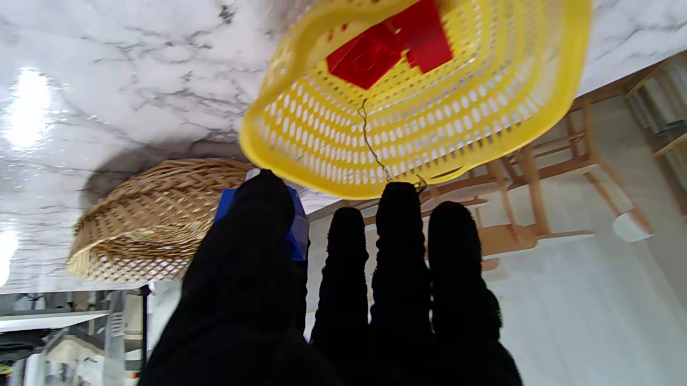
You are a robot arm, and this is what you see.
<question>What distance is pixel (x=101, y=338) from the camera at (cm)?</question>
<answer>163.3 cm</answer>
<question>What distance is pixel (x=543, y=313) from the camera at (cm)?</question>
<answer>49.5 cm</answer>
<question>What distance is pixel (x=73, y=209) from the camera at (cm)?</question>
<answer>33.9 cm</answer>
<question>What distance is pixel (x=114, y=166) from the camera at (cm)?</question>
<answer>27.1 cm</answer>
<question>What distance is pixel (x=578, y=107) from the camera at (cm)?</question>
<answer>56.1 cm</answer>
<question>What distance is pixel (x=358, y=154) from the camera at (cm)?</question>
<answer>24.9 cm</answer>
